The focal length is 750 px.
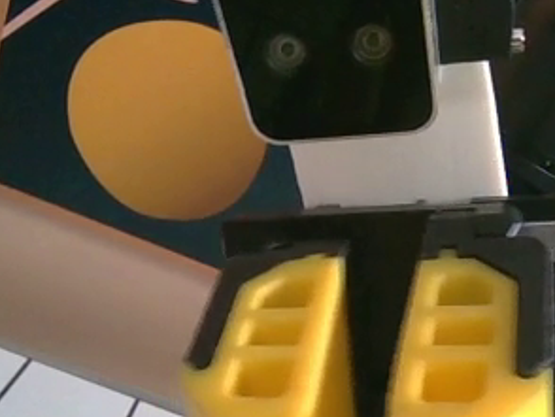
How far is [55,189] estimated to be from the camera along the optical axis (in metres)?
0.714

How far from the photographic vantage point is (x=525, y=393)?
112mm

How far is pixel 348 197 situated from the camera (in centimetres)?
19.1

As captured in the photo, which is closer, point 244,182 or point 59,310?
point 244,182

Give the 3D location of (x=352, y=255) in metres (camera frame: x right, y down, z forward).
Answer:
(0.017, 0.011, 0.173)

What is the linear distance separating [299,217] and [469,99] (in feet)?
0.156

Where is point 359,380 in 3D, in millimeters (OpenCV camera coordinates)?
(19, 40, 171)

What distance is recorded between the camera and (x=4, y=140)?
2.307 feet

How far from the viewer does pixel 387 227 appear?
0.172 metres

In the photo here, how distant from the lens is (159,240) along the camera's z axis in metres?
0.720

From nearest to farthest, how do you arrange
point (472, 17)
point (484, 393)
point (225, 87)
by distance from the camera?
point (484, 393) < point (472, 17) < point (225, 87)

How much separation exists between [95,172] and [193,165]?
90 millimetres

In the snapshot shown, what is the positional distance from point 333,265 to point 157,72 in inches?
21.29

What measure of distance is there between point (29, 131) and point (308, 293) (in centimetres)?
59.7

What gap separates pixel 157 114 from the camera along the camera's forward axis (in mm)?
681

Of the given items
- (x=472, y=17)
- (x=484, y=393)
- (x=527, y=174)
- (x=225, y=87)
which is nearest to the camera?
(x=484, y=393)

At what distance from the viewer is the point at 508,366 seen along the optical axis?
0.386 ft

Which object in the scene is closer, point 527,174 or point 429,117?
point 429,117

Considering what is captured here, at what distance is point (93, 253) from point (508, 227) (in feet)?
2.015

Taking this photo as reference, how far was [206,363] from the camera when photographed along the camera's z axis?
0.134 m

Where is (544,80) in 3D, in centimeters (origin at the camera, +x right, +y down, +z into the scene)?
(8.1, -3.9, 22.4)

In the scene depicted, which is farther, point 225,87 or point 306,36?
point 225,87

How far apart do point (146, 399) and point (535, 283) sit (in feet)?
1.957
